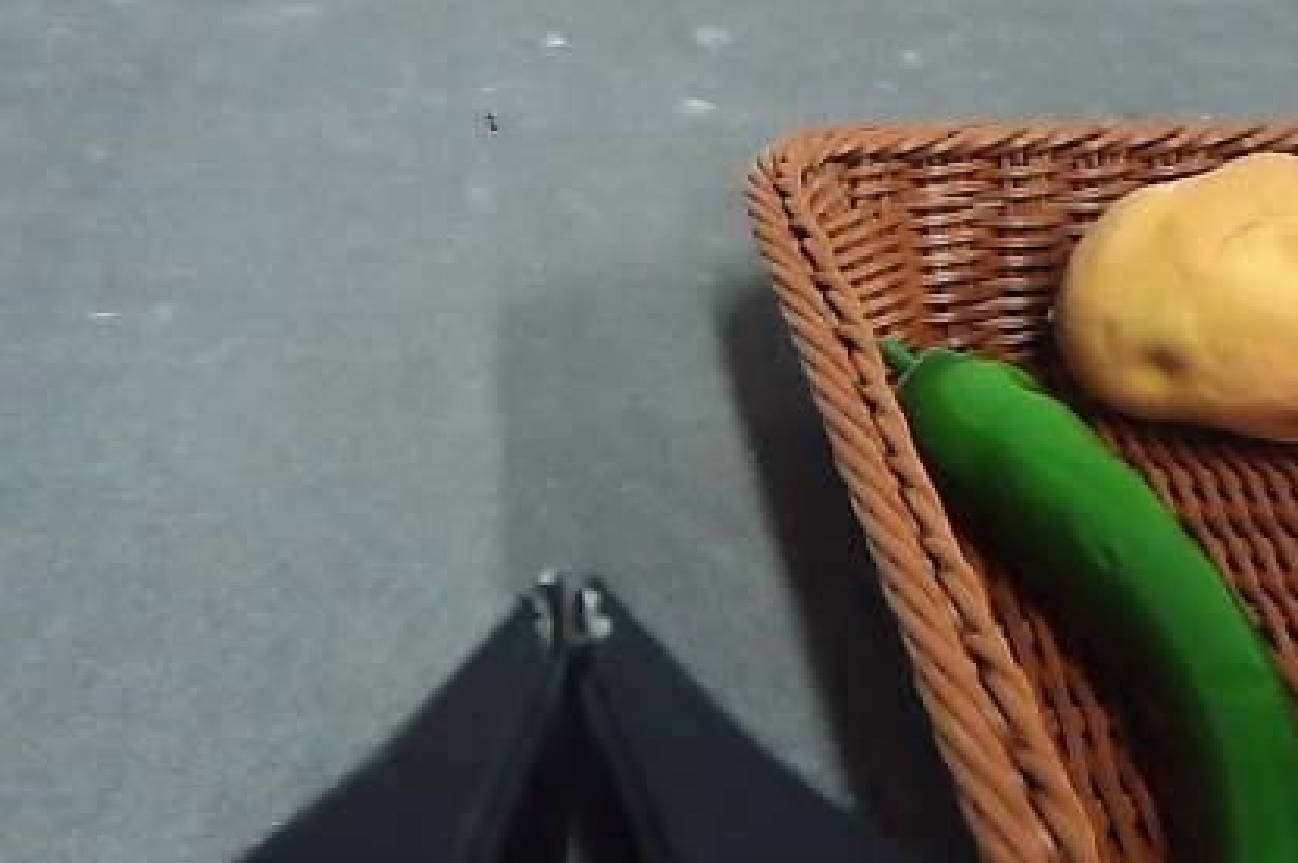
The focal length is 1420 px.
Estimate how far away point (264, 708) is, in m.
0.28
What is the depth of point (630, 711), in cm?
10.3
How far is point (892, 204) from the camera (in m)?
0.36
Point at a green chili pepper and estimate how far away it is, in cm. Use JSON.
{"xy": [1036, 486], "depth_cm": 27.4}
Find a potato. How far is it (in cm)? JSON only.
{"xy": [1287, 298], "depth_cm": 29.8}
